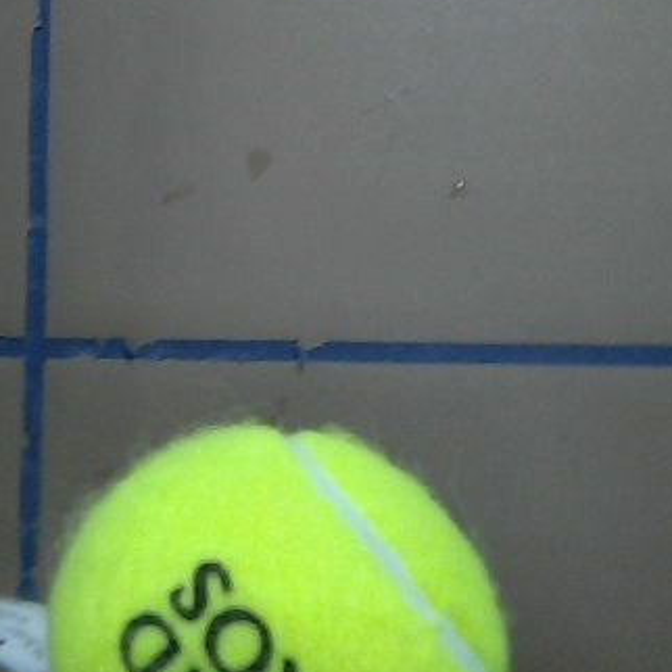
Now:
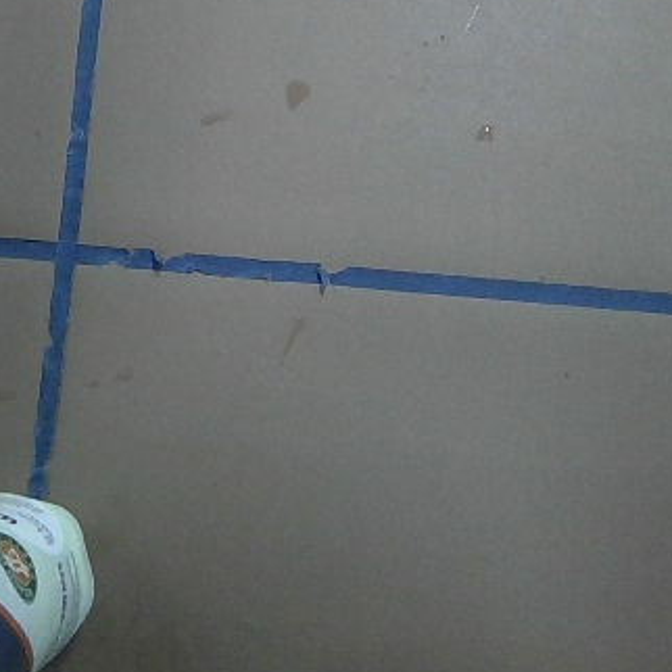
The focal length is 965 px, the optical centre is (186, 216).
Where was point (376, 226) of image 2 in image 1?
[351, 296]
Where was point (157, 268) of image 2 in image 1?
[128, 357]
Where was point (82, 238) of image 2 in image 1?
[49, 332]
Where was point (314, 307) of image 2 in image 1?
[292, 387]
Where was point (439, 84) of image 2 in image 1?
[405, 141]
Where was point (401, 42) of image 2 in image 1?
[363, 100]
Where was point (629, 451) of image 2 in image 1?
[630, 515]
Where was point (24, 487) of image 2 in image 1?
[12, 593]
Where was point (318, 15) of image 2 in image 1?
[274, 78]
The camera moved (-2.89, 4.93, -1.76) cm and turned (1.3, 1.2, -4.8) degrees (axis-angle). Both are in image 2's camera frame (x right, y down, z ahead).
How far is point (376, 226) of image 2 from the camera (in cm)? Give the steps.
Match in image 1: (351, 296)
Lens distortion: small
Without the rotation = (351, 296) rotated by (-1.3, -1.2, 4.8) degrees = (322, 330)
Parallax in y = 330 - 226 = 104 px
Pixels from centre = 330 - 216 = 114 px
Depth = (focal length × move down - pixels from centre × move ahead) / parallax = (965 × 4.93 - 114 × (-1.76)) / 104 = (4757.45 - (-200.64)) / 104 = 4958.09 / 104 = 47.7 cm
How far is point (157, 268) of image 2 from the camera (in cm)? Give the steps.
Match in image 1: (128, 357)
Lens distortion: small
Without the rotation = (128, 357) rotated by (-1.3, -1.2, 4.8) degrees = (95, 373)
Parallax in y = 373 - 268 = 105 px
Pixels from centre = 373 - 216 = 157 px
Depth = (focal length × move down - pixels from centre × move ahead) / parallax = (965 × 4.93 - 157 × (-1.76)) / 105 = (4757.45 - (-276.32)) / 105 = 5033.77 / 105 = 47.9 cm
